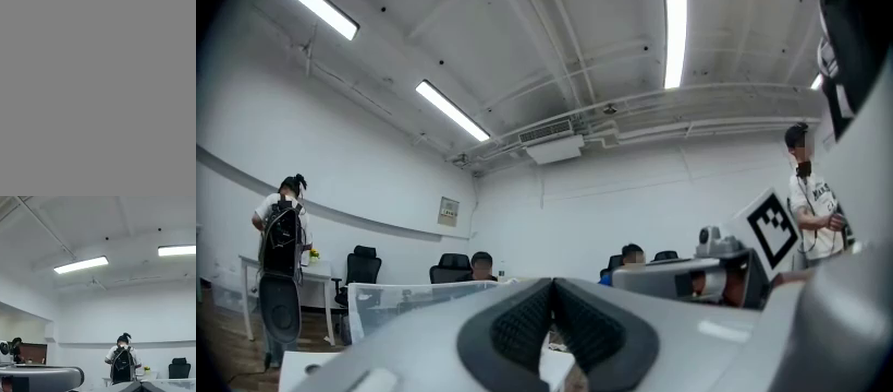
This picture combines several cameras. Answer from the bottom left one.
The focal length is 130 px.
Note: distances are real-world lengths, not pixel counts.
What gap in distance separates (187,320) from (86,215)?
3072 mm

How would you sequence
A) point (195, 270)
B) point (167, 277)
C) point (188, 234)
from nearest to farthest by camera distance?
point (188, 234)
point (195, 270)
point (167, 277)

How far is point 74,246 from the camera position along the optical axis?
10.023ft

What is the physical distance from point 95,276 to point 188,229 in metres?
2.566

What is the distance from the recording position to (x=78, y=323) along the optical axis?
393.7 centimetres

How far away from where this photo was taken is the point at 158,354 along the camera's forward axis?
2.624 m

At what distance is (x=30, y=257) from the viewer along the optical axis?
3.507m

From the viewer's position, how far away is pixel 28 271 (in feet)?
12.052

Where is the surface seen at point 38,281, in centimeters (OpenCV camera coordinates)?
(-169.3, -37.9, 393.5)

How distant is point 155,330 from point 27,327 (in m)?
4.528

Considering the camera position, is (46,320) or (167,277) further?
(46,320)

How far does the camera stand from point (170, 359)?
2.448 meters

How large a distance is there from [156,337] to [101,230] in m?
2.613

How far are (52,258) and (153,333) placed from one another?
10.214ft

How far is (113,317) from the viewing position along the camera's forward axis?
349.2 centimetres

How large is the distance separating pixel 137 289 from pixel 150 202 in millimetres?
2161

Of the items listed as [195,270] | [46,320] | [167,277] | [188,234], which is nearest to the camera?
[188,234]

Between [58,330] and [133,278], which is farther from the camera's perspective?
[58,330]

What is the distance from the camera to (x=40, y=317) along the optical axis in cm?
379.1

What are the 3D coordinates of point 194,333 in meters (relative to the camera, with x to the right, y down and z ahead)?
(2.149, 0.880, 2.354)

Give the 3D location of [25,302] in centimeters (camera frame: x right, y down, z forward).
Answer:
(-186.9, 16.9, 347.0)

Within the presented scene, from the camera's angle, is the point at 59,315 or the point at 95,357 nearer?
the point at 95,357

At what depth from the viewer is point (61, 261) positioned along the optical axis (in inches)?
137.20
